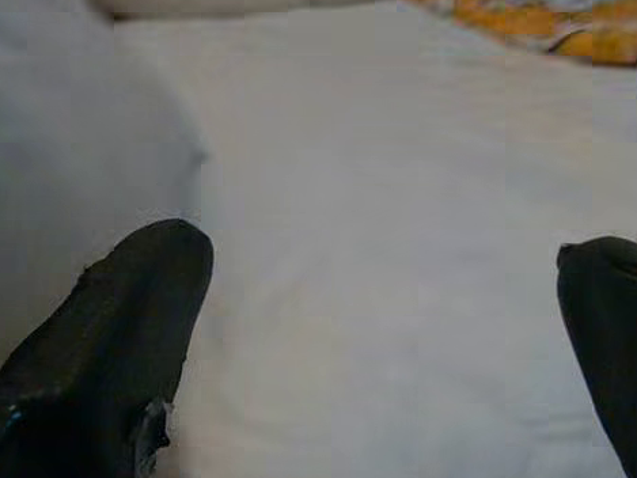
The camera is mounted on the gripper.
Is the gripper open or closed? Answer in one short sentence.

The gripper is open, with its two fingers spread well apart.

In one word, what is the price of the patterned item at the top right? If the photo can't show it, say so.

Unknown

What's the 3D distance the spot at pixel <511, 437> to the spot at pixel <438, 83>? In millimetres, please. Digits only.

602

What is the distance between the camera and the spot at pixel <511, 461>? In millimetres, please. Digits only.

328

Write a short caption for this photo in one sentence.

Two black gripper fingers reach over a pale, whitish surface with a patterned item at its far edge.

